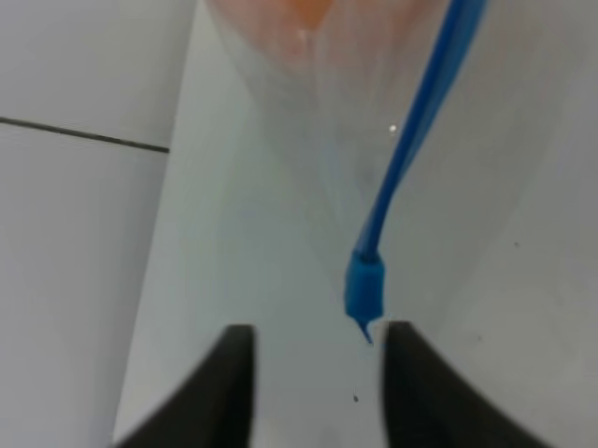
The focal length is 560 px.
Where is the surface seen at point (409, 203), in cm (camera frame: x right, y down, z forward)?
(4.8, -1.1, 25.9)

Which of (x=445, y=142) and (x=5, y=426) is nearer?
(x=445, y=142)

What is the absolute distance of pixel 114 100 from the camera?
1.097ft

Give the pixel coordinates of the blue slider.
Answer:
(364, 290)

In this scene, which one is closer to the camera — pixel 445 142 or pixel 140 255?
pixel 445 142

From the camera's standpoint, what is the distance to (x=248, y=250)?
0.29m

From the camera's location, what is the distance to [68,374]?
35.2 cm

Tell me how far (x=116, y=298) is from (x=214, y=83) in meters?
0.14

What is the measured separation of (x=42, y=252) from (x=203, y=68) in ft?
0.49

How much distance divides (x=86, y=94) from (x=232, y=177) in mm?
110

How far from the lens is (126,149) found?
337mm

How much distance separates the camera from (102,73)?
332mm

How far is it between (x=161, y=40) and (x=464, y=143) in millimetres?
188

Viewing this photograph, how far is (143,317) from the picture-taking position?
323 millimetres

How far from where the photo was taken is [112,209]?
13.45 inches

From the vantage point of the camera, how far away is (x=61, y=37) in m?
0.33

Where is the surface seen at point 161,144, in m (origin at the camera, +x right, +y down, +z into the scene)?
(-0.084, -0.049, 0.334)
